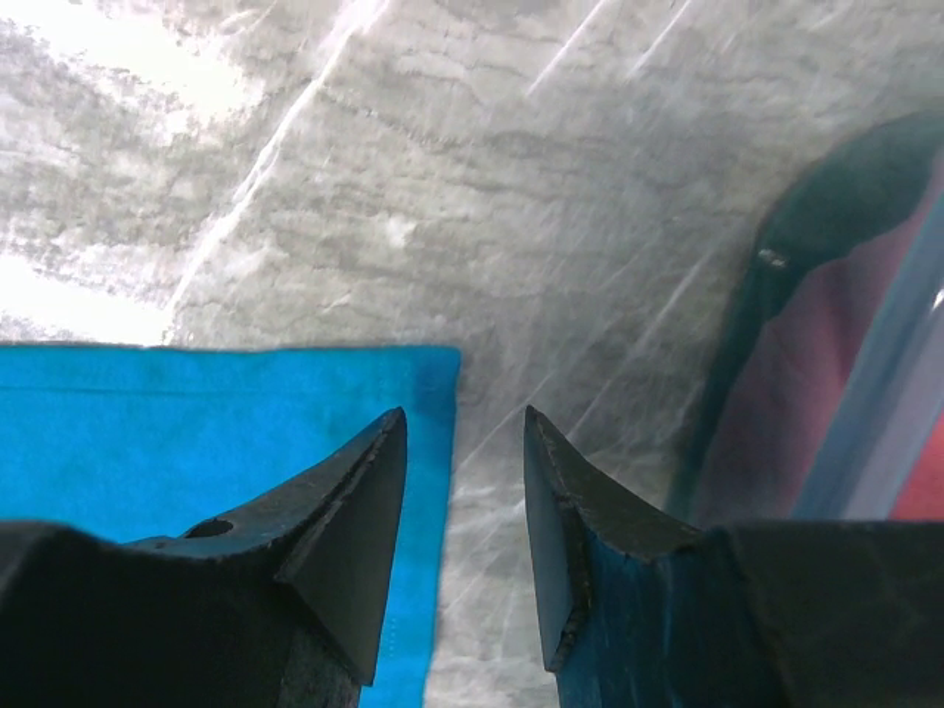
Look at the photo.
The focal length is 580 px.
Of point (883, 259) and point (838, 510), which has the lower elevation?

Point (883, 259)

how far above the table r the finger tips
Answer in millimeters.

22 millimetres

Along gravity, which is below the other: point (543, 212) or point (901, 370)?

Point (543, 212)

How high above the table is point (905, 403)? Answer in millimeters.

84 millimetres

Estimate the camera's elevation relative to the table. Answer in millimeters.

153 millimetres

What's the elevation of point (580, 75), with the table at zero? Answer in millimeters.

0 millimetres

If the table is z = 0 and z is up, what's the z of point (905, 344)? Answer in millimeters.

83 millimetres

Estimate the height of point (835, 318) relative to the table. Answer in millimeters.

44 millimetres

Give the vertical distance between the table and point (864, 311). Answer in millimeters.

50 millimetres

